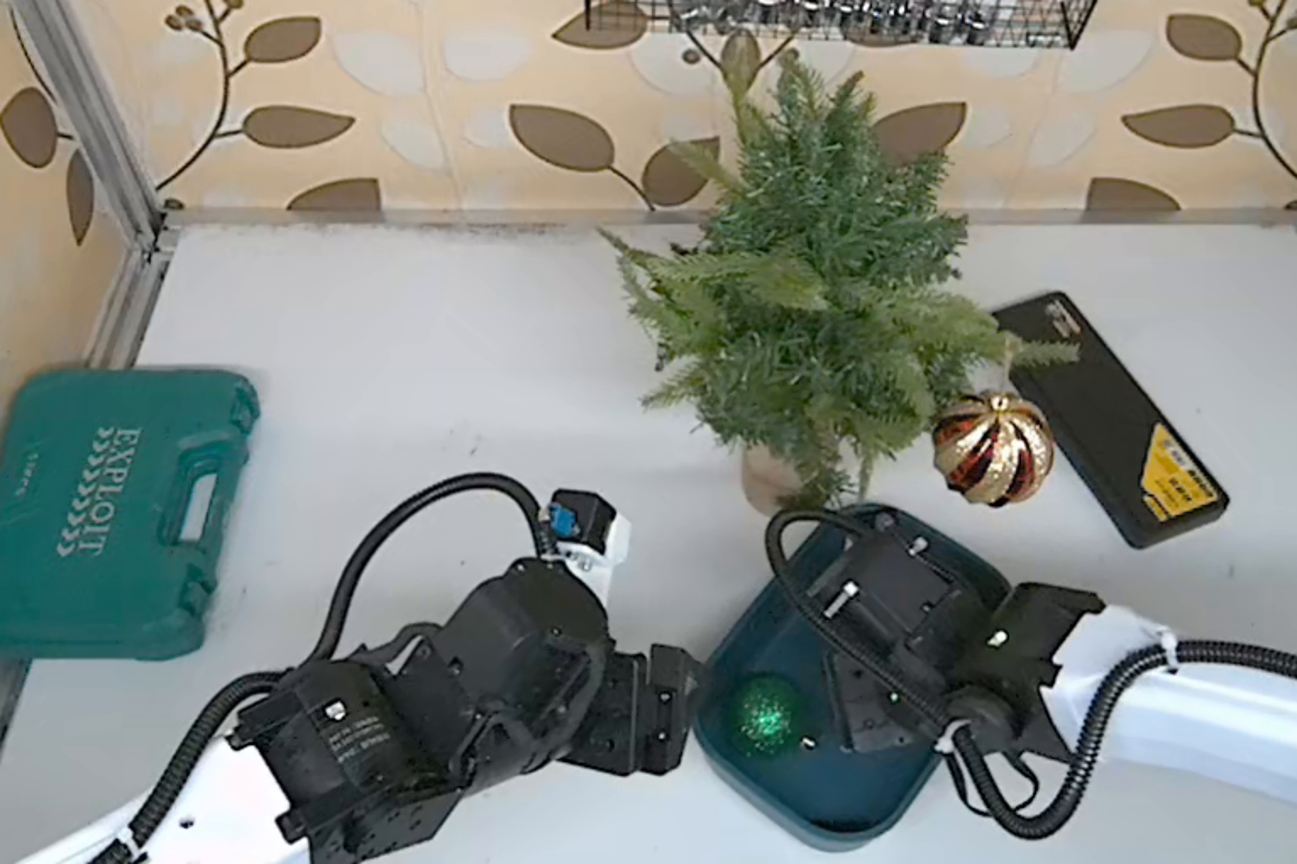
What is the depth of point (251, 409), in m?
1.057
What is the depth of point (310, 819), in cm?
50.5
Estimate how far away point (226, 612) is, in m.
0.976
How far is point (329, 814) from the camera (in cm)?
50.9
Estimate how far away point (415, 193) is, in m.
1.249
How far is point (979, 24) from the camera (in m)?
0.900
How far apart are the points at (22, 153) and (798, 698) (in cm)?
79.0
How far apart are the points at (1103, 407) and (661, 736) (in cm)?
57.4
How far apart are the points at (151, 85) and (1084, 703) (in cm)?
97.3
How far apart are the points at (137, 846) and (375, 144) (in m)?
0.832
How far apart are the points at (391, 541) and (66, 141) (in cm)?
65.9
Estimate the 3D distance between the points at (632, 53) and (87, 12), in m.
0.480
